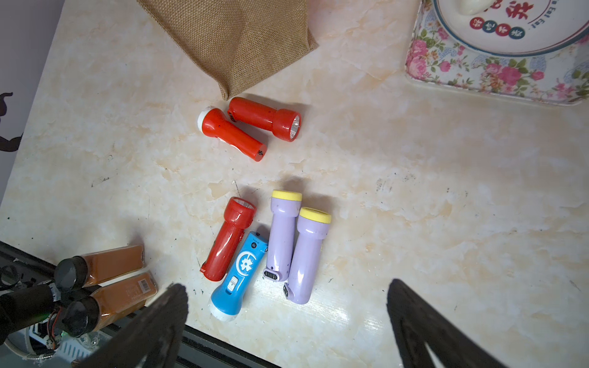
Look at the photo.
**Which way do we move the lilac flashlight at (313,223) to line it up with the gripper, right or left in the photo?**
left

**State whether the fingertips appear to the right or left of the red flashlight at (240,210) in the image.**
right

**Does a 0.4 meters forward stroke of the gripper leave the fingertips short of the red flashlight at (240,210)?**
No

